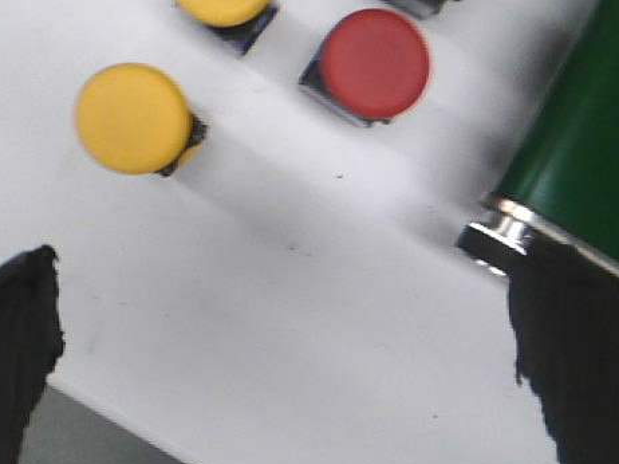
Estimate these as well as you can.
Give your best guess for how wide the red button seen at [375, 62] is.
The real width of the red button seen at [375, 62] is roughly 3.8 centimetres.
